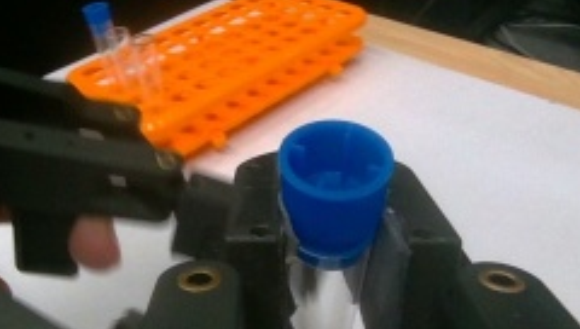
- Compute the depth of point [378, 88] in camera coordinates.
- Maybe 45.6 cm.
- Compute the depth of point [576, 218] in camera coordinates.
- Maybe 32.7 cm.
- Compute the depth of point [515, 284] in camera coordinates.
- Maybe 7.2 cm.
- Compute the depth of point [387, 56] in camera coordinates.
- Maybe 50.1 cm.
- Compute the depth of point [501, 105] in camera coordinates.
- Maybe 42.7 cm.
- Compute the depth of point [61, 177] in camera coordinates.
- Maybe 12.6 cm.
